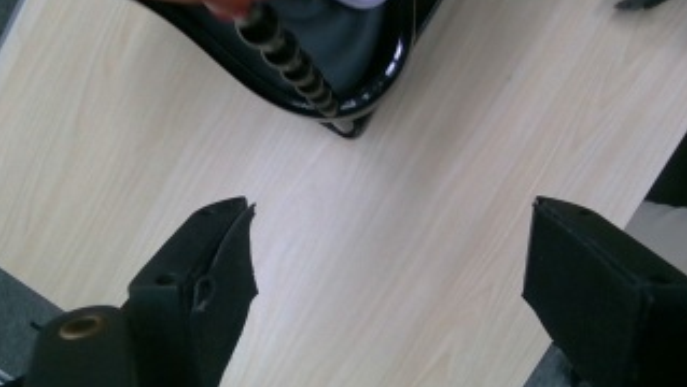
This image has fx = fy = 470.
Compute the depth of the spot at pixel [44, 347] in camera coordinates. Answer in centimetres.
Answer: 6
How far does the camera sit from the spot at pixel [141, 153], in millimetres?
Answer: 447
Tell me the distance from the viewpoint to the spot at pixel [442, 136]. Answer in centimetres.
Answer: 42
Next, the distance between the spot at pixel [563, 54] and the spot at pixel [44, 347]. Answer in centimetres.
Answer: 43
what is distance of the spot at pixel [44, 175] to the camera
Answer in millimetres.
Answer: 459
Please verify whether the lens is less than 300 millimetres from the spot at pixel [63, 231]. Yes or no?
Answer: No
